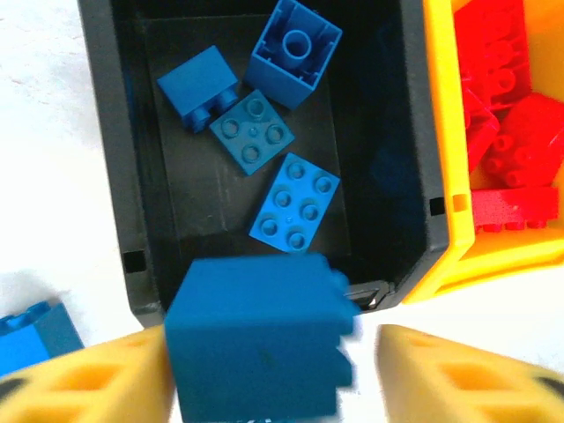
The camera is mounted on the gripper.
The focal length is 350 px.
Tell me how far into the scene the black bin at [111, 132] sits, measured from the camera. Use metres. Roughly 0.109 m
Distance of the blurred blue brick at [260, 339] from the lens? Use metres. Roughly 0.075 m
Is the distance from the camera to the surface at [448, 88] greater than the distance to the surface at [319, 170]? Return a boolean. False
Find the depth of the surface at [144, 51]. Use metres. Roughly 0.178 m
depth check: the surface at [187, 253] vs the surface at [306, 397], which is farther The surface at [187, 253]
